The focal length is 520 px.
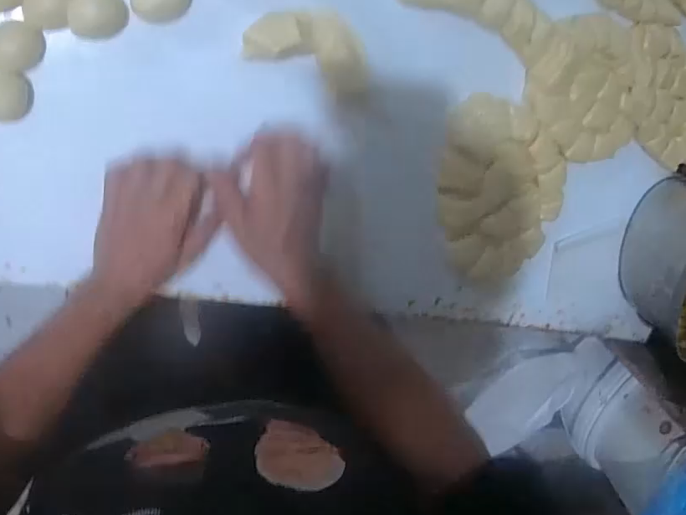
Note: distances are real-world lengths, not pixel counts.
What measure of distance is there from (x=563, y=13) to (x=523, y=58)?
0.261 feet

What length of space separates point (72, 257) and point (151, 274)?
9.6cm

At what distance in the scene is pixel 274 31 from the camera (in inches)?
16.12

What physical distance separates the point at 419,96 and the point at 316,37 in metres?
0.12

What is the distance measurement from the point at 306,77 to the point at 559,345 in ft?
2.79

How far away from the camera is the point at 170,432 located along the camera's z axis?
0.33 meters

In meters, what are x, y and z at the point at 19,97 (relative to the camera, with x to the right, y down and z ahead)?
(-0.266, -0.149, 0.365)

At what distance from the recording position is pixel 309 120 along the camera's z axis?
46.7cm

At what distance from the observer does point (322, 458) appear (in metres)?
0.31

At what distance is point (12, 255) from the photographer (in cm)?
42.4

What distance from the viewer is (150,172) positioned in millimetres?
403

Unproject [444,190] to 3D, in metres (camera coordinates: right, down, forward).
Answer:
(0.111, -0.072, 0.542)

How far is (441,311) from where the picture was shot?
622 mm

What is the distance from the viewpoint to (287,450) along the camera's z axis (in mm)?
316

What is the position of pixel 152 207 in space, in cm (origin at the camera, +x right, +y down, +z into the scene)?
(-15.6, -4.4, 40.6)

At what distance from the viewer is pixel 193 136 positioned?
43.3cm
